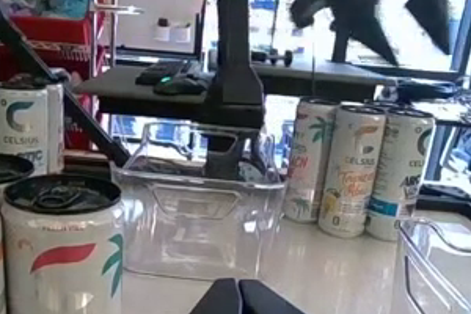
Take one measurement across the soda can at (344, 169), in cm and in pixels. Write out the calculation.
Real size ≈ 5.5 cm
Endpoints: (329, 166), (373, 175)
Size in the image = √((373 - 329)² + (175 - 166)²) = 45 px
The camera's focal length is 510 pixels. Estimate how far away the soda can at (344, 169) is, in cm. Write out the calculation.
Distance = focal length × real size / size in the image = 510 × 5.5 / 45 = 62.3 cm
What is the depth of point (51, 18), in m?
3.184
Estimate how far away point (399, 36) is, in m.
0.458
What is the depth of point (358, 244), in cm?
61.3
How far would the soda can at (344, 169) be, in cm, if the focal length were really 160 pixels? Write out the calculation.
Distance = focal length × real size / size in the image = 160 × 5.5 / 45 = 19.6 cm
